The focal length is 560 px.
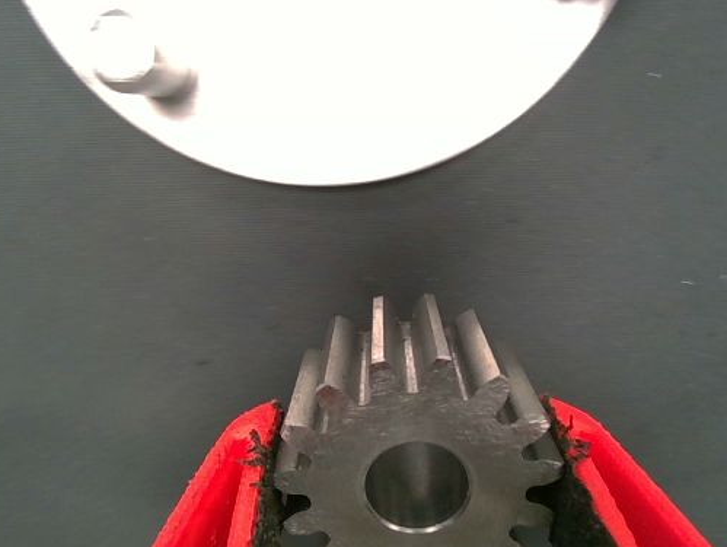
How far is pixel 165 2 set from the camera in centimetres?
11.1

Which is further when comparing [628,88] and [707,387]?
[707,387]

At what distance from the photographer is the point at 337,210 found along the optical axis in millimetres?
133

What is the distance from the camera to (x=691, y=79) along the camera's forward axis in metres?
0.123

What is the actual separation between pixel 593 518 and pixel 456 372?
0.026 meters

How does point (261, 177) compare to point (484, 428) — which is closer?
point (484, 428)

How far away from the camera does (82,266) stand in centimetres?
13.6

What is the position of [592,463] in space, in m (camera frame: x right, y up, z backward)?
(0.032, -0.026, -0.077)

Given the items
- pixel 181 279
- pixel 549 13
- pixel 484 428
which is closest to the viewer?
pixel 484 428

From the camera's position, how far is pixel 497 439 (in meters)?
0.077

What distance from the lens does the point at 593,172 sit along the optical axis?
0.130m

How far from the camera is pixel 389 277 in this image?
13.7 centimetres

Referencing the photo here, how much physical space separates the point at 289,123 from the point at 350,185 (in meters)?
0.022

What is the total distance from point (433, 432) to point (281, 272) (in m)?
0.070

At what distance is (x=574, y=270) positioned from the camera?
0.451ft

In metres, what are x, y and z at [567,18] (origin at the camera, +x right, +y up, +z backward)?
(0.041, 0.051, -0.113)

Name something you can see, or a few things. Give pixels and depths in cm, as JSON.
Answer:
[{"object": "disc", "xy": [369, 89], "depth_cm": 11.6}, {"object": "bare pin", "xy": [128, 54], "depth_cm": 10.8}]

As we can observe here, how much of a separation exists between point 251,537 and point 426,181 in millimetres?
88
